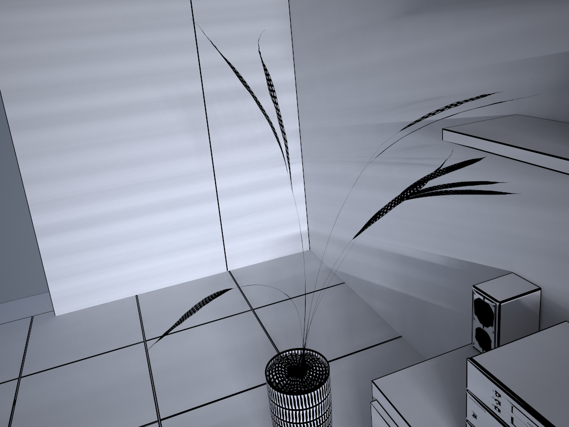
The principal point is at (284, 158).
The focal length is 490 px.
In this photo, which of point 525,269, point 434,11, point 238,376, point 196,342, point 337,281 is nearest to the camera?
point 525,269

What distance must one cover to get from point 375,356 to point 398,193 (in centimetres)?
79

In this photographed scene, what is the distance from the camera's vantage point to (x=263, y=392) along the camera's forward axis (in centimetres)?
216

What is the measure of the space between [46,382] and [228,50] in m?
2.00

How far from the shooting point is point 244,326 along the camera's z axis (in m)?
2.65

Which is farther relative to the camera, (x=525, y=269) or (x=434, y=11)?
(x=434, y=11)

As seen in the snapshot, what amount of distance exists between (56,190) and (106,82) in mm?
680

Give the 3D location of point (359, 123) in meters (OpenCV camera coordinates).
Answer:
(0.38, -0.18, 2.47)

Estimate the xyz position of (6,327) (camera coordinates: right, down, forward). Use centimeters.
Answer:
(-162, 98, 286)

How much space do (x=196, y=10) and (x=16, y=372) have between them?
7.02 ft

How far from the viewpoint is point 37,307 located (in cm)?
306

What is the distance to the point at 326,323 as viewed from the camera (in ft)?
8.57

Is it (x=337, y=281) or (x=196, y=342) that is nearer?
(x=196, y=342)

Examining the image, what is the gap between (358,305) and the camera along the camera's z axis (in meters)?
2.75

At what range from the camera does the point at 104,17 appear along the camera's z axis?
105 inches

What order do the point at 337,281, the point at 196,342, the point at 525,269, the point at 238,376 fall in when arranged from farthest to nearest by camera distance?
the point at 337,281, the point at 196,342, the point at 238,376, the point at 525,269

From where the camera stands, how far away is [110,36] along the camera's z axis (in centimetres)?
271

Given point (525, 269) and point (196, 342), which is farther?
point (196, 342)

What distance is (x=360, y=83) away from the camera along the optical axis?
7.82ft

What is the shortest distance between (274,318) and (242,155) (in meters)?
1.02

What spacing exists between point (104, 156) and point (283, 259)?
136 cm

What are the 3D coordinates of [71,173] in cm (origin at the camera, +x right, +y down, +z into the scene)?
(-121, 8, 279)

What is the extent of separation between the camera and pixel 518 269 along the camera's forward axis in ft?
5.34
